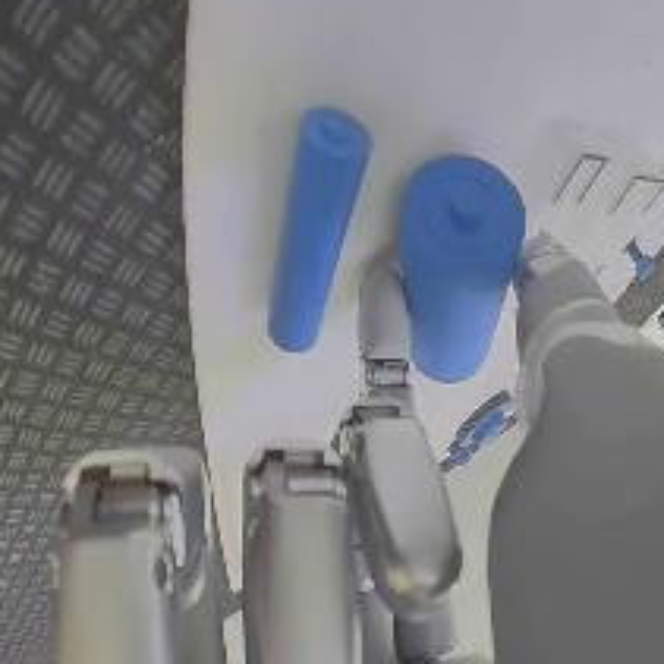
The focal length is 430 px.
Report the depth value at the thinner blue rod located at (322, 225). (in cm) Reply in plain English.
It's 8.7 cm away.
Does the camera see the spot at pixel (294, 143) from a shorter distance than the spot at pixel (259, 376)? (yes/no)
yes
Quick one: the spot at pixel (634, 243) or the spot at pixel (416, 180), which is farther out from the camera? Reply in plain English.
The spot at pixel (634, 243) is the farther one.
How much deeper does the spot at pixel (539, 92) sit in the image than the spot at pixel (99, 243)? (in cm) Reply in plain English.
2.1 cm behind.
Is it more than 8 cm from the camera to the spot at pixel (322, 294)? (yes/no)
yes
